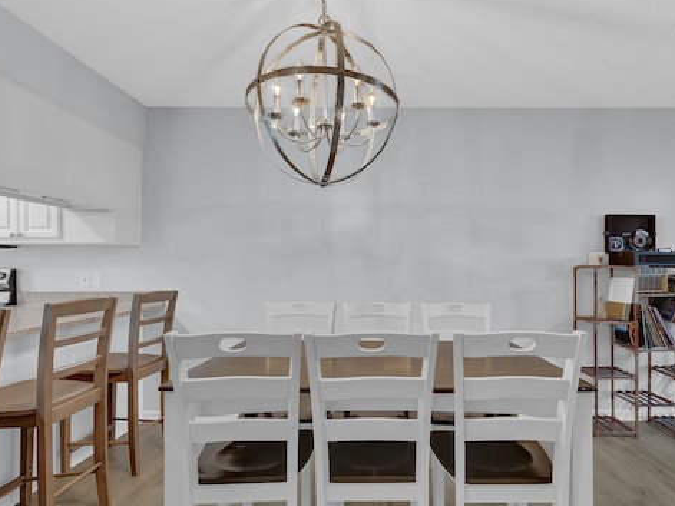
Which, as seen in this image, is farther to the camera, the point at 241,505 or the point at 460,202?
the point at 460,202

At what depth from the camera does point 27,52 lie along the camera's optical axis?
2.90 m

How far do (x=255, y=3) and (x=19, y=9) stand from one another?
4.00ft

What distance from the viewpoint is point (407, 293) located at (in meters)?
3.96

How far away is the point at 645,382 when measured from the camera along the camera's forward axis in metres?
3.81

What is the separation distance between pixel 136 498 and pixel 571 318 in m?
3.23

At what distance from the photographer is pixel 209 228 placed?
4.09 metres

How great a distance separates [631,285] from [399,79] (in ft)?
7.13

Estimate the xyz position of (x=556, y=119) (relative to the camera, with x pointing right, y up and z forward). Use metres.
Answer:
(1.75, 1.06, 3.93)

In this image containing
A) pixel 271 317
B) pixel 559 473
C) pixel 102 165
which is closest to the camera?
pixel 559 473

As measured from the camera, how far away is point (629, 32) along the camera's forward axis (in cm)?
269

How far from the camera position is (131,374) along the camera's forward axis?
9.47 ft

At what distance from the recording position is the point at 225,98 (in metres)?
3.91

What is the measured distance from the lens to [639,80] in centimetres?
334

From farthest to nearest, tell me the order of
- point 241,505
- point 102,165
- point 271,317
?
1. point 102,165
2. point 271,317
3. point 241,505

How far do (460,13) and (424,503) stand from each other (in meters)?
2.29

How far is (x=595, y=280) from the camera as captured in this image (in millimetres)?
3690

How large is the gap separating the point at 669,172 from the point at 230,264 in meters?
3.58

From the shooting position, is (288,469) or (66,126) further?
(66,126)

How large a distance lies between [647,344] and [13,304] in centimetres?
470

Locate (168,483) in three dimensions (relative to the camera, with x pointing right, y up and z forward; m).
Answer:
(-0.58, -0.80, 1.75)

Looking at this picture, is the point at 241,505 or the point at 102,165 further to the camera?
the point at 102,165

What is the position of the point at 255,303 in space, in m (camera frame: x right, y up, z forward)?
(-0.64, -0.40, 4.04)
